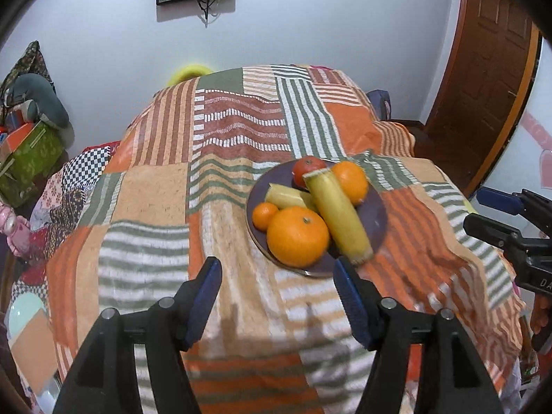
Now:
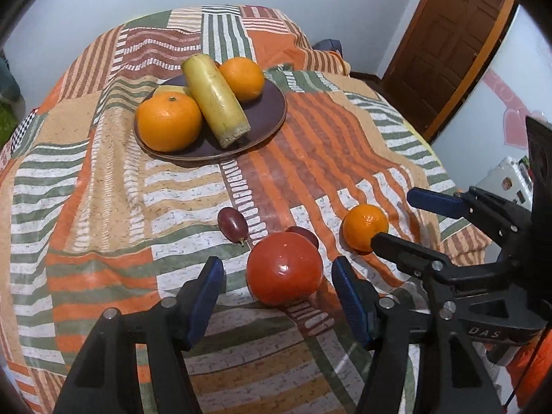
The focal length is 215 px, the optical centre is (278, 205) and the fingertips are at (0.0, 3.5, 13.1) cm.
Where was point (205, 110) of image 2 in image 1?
[336, 232]
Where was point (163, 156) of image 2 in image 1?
[293, 270]
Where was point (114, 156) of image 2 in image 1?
[239, 263]
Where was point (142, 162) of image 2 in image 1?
[271, 272]
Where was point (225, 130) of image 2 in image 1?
[355, 255]
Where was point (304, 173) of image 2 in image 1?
[406, 284]
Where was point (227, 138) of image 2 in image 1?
[356, 261]
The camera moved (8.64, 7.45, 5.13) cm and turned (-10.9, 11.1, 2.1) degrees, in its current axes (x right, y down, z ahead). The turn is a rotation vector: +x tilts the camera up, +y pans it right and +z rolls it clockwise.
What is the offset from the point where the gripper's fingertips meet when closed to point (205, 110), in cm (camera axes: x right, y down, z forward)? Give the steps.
Same point in image 1: (336, 232)
Lens distortion: too large to triangulate
Estimated depth ≈ 17.6 cm
Right of the camera ≈ -6.8 cm
Down from the camera ≈ -8.8 cm
From the fingertips = (right, down, depth) - fingertips = (-6.8, -8.8, 17.6) - (0.0, 3.5, 13.1) = (-6.8, -12.3, 4.5) cm
Would closing now pinch that exact spot? no
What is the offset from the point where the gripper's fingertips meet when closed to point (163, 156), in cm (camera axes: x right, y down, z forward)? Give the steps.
Same point in image 1: (293, 270)
Lens distortion: too large to triangulate
Estimated depth ≈ 18.6 cm
Right of the camera ≈ -11.4 cm
Down from the camera ≈ -4.8 cm
From the fingertips = (right, down, depth) - fingertips = (-11.4, -4.8, 18.6) - (0.0, 3.5, 13.1) = (-11.4, -8.3, 5.5) cm
Would closing now pinch that exact spot? no
